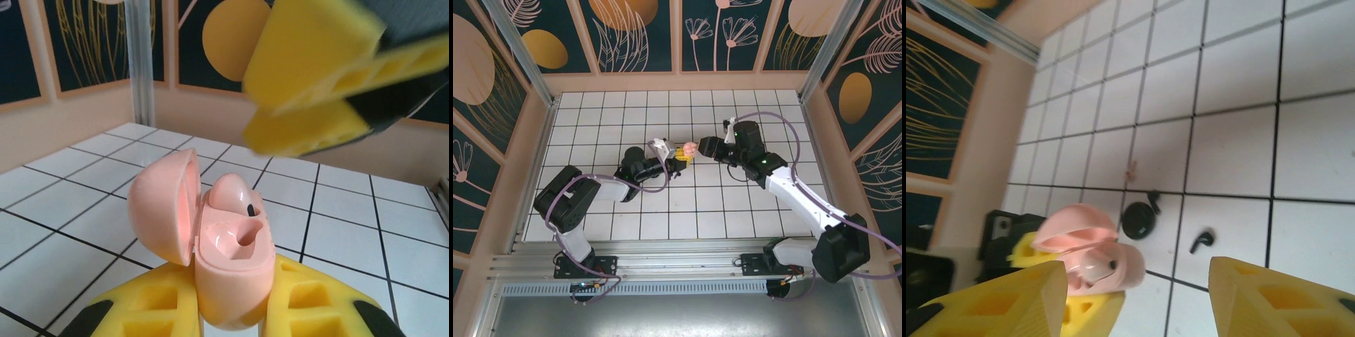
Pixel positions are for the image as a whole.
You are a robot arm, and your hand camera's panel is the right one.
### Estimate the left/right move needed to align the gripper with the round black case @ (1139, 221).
Right: 0.3 in.

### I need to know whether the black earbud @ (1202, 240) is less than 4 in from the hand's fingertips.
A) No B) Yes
A) No

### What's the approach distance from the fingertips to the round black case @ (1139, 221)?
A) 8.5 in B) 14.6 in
A) 8.5 in

